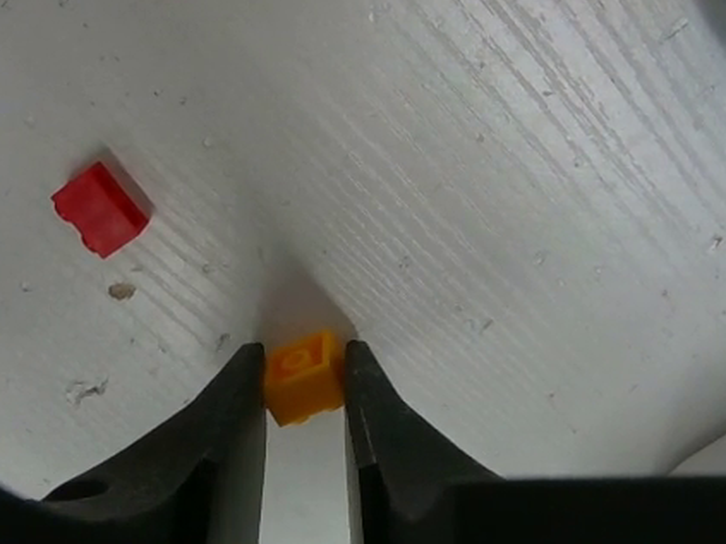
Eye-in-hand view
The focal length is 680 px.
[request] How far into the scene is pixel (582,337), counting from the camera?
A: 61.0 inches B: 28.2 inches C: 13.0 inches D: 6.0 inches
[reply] D
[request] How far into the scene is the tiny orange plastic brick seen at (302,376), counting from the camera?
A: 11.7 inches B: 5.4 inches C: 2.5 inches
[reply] B
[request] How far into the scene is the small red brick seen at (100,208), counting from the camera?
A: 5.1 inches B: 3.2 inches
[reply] A
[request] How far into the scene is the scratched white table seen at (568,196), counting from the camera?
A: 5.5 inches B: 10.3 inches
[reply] A
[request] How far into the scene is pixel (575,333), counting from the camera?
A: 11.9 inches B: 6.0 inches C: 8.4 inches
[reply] B
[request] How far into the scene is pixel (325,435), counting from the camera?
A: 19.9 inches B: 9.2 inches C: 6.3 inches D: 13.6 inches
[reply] C
